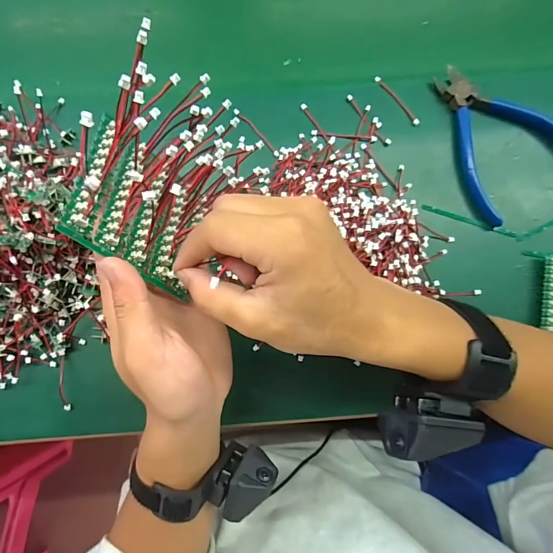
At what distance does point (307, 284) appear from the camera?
0.554ft

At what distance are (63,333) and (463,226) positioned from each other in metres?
0.364

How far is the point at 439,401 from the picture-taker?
0.224 m

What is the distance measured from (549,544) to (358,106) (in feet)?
1.208

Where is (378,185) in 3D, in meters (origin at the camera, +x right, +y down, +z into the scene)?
(0.088, -0.079, 0.339)

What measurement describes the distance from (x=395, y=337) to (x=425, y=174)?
0.674 ft

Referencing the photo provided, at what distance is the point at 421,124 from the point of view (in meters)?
0.356

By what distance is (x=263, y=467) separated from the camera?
248mm

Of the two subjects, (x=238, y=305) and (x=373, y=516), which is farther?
(x=373, y=516)

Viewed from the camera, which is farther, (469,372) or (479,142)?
(479,142)

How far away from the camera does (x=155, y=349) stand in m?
0.183

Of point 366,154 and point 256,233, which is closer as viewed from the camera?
point 256,233

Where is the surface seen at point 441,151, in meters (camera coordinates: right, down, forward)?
(0.148, -0.112, 0.356)

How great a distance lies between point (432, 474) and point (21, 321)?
687 millimetres

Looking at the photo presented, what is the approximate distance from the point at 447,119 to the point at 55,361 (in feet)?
1.349

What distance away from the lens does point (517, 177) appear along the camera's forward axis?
364 millimetres

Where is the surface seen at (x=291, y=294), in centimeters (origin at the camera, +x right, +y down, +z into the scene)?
(0.6, 0.9, 17.0)

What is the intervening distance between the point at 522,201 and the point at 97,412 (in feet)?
1.401

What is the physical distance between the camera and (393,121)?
0.350 metres

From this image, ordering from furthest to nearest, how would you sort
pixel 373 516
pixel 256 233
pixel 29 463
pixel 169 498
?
pixel 29 463 > pixel 373 516 > pixel 169 498 > pixel 256 233

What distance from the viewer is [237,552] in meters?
0.325

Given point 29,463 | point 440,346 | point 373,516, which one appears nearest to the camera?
point 440,346

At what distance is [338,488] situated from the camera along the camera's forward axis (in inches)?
12.99
